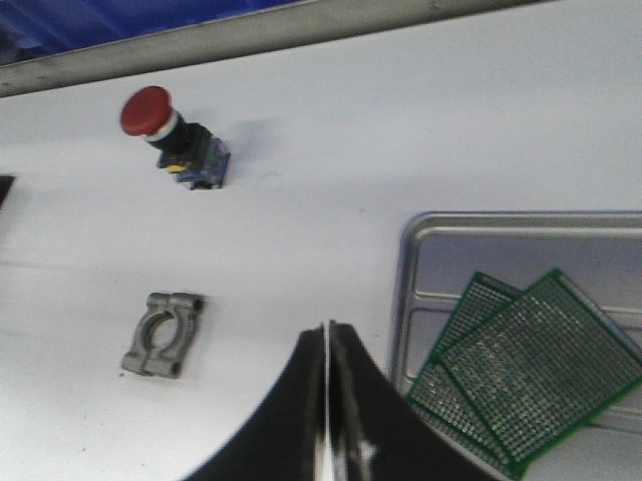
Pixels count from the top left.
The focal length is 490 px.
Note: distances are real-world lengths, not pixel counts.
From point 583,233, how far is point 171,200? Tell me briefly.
Straight-line distance, point 583,233 to point 171,200: 28.2 centimetres.

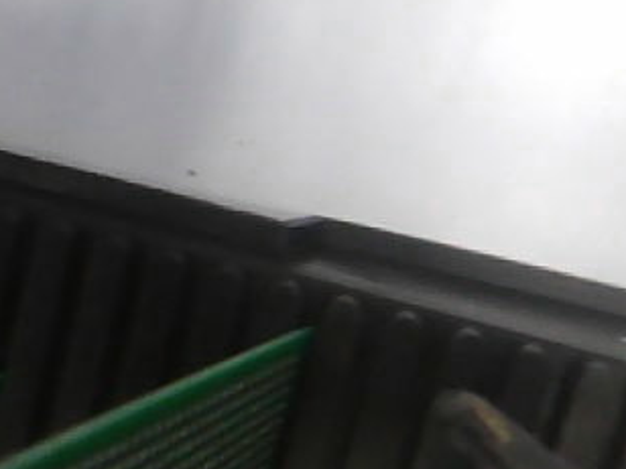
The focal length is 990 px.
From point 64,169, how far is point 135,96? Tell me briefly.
Straight-line distance, point 64,169 to point 135,96: 2.3 centimetres.

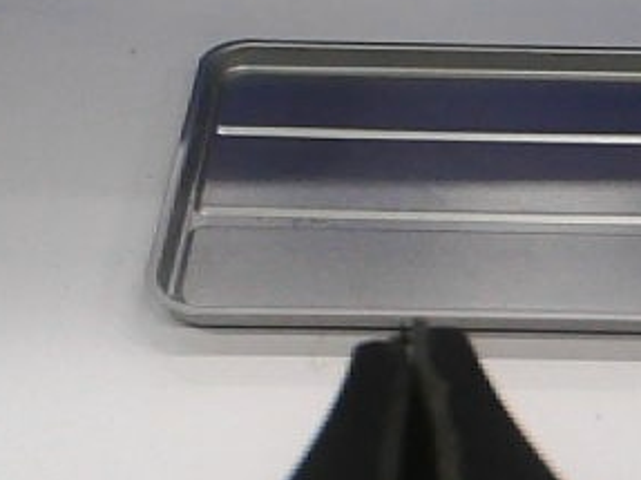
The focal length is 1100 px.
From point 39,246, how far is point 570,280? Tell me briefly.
Straight-line distance, point 39,246 to point 570,280: 16.7 centimetres.

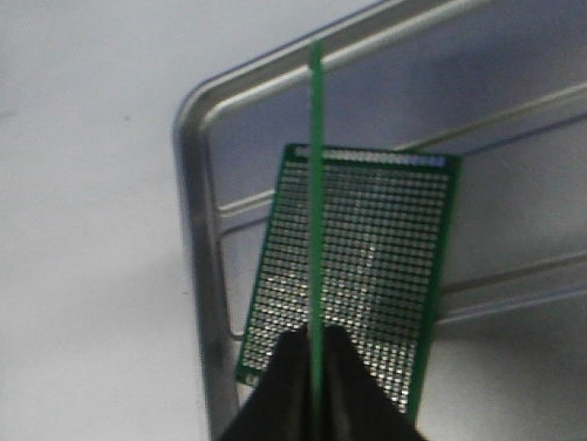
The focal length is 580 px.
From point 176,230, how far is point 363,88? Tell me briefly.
Straight-line distance, point 176,230 to point 363,88: 8.8 centimetres.

